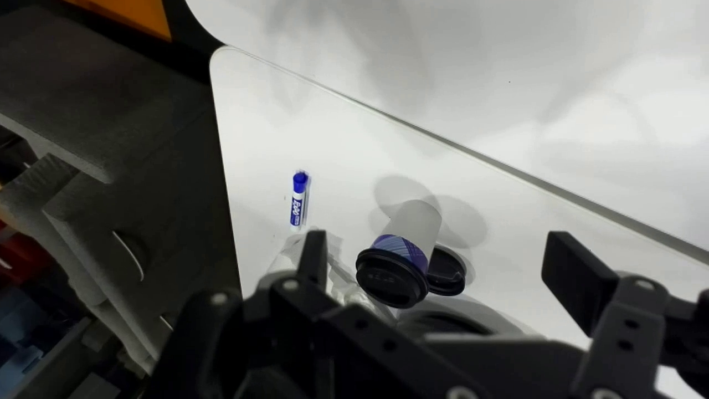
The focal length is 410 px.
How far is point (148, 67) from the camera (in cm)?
144.3
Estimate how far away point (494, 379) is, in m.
0.084
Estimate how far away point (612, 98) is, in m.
0.295
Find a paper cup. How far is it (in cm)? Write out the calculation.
Location: (417, 221)
Opposite edges: (386, 304), (406, 201)
Span in the image = √((406 − 386)² + (304 − 201)²) = 105 px
Real span ≈ 11.7 cm
Distance = focal length × real span / span in the image = 410 × 11.7 / 105 = 45.7 cm
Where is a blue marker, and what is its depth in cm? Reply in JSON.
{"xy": [297, 200], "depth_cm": 54.6}
